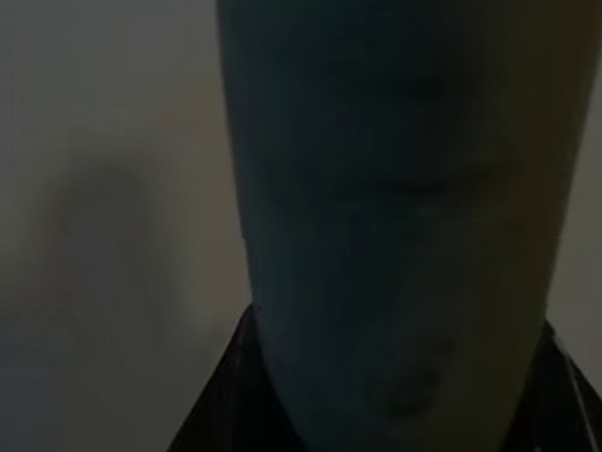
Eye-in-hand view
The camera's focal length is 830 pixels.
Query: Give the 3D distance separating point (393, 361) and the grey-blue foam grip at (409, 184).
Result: 15 mm.
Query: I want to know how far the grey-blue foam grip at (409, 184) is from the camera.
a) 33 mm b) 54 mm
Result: b)
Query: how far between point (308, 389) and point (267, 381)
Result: 7 mm.
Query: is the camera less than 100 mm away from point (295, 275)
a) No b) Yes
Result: b)
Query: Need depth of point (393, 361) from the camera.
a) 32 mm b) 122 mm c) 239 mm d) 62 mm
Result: d)
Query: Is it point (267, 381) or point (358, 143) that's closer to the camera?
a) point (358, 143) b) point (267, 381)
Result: a)
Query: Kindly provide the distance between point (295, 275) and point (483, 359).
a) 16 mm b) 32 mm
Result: a)
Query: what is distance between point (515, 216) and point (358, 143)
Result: 12 mm.
